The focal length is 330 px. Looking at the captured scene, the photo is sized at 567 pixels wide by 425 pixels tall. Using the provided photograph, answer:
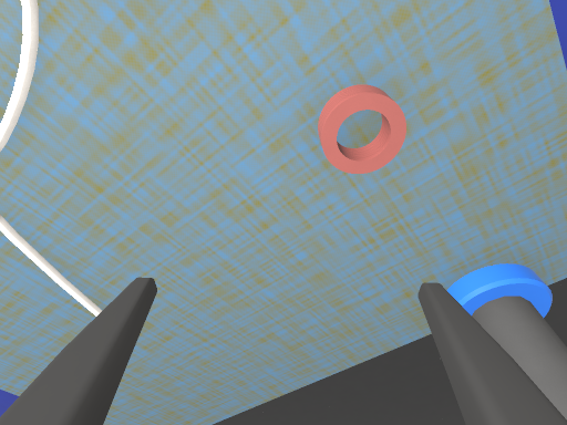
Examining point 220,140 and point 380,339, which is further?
point 380,339

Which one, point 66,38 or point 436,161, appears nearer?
point 66,38

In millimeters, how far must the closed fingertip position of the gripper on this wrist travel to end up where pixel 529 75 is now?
198

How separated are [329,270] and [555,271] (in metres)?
0.20

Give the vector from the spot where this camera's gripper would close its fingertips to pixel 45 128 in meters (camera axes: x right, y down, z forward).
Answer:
(-0.151, -0.079, 0.092)

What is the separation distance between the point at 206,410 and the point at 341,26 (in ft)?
1.49

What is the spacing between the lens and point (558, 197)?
0.25 meters

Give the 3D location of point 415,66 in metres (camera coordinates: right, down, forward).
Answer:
(0.077, -0.085, 0.191)

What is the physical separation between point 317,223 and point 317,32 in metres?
0.13

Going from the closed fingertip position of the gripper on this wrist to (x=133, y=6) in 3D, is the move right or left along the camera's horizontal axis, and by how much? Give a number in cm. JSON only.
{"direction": "left", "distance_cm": 7.9}

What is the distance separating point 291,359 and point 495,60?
1.062ft

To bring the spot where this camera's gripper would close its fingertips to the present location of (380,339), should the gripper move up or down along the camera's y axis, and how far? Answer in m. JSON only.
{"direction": "down", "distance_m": 0.107}

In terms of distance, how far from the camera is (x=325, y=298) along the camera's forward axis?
1.000ft

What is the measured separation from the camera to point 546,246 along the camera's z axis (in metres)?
0.27

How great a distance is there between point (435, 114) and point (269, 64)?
108mm

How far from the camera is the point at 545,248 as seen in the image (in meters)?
0.28

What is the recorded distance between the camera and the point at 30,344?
33.4 cm

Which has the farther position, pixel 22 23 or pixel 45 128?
pixel 45 128

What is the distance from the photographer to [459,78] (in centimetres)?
19.5

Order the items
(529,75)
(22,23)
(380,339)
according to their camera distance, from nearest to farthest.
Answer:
(22,23) < (529,75) < (380,339)

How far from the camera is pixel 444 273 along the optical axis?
29.0 cm

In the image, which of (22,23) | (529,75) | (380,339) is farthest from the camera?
(380,339)

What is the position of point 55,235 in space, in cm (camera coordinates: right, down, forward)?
(-17.7, 1.8, 25.5)

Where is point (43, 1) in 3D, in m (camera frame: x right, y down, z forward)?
(-0.123, -0.108, 0.168)

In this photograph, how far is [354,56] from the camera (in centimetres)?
18.7

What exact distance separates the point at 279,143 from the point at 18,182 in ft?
0.60

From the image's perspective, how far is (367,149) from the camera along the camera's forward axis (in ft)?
0.70
